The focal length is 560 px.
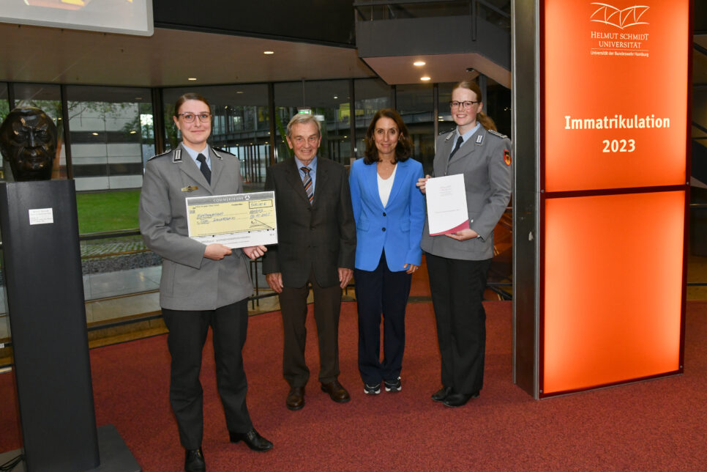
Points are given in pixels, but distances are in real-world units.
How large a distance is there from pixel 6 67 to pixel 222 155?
26.8 feet

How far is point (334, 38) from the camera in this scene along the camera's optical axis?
8029 millimetres

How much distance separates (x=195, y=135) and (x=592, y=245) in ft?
7.56

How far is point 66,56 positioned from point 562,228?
771 centimetres

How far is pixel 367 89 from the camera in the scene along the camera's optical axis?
11.2 m

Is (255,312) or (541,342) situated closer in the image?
(541,342)

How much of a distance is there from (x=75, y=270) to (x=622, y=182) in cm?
297

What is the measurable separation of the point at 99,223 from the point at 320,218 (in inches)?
432

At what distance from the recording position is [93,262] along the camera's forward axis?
723cm

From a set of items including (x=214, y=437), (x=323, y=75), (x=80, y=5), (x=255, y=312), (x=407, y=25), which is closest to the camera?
(x=214, y=437)

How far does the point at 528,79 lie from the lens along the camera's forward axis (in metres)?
3.13

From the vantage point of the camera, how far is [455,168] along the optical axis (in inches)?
123

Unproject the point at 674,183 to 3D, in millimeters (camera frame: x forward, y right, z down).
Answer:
(3422, 1960, -320)

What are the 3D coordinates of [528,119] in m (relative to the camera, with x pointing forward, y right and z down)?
(3.15, 0.98, -0.65)

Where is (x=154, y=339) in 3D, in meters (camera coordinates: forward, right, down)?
(4.71, -1.67, 0.87)

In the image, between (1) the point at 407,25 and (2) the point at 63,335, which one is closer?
(2) the point at 63,335

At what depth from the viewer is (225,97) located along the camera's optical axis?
1166 centimetres

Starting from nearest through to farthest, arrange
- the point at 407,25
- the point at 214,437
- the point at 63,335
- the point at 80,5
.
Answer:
1. the point at 63,335
2. the point at 214,437
3. the point at 80,5
4. the point at 407,25

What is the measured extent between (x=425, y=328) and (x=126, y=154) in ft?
29.3

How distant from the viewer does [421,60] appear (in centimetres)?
729

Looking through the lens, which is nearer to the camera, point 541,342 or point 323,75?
point 541,342

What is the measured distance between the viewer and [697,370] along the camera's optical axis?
12.1 feet

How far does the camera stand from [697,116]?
981 centimetres
